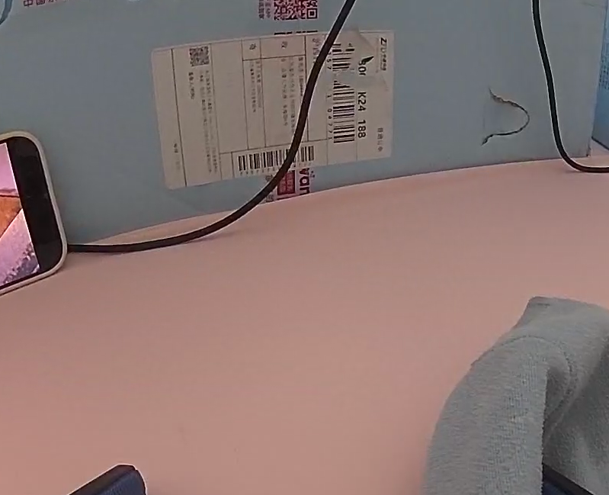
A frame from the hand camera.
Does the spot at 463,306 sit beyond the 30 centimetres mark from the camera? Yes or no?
No
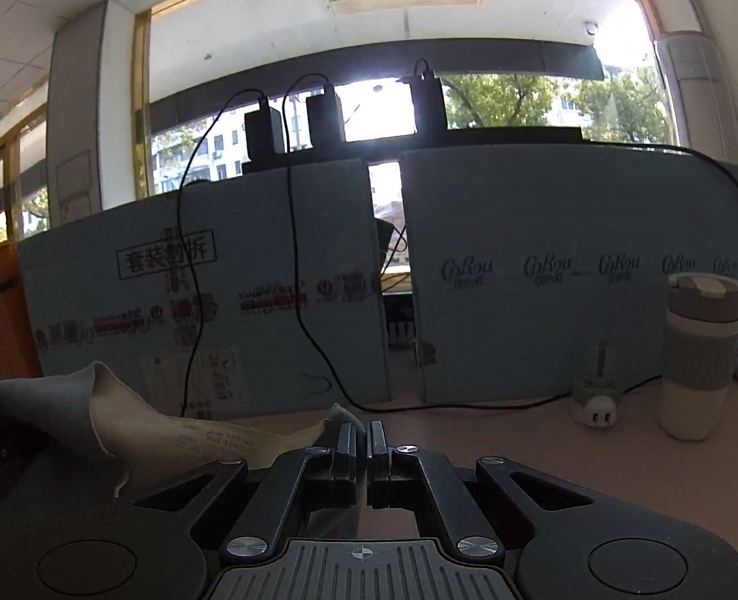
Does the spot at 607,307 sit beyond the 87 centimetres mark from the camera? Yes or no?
No
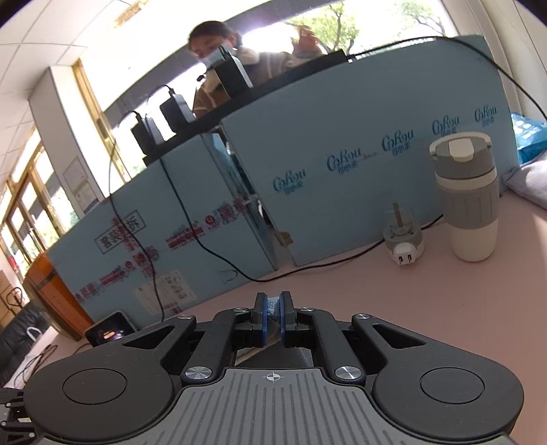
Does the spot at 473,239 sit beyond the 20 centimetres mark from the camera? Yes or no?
Yes
